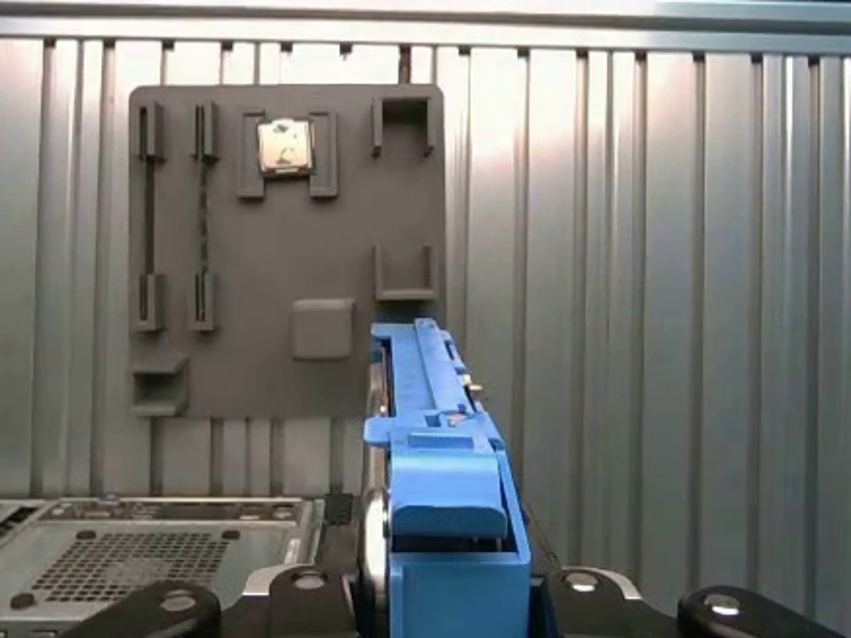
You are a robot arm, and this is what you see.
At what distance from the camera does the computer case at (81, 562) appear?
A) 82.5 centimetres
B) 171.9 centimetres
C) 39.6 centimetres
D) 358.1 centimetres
C) 39.6 centimetres
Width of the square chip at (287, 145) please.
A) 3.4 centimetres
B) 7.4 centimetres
A) 3.4 centimetres
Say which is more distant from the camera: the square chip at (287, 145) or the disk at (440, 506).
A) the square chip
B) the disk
A) the square chip
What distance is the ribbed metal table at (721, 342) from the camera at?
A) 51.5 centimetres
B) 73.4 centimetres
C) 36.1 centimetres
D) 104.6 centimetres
A) 51.5 centimetres
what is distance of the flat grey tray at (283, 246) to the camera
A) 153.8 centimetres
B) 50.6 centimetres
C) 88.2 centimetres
B) 50.6 centimetres
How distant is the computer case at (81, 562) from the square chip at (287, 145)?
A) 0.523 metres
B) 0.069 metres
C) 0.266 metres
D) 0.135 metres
C) 0.266 metres
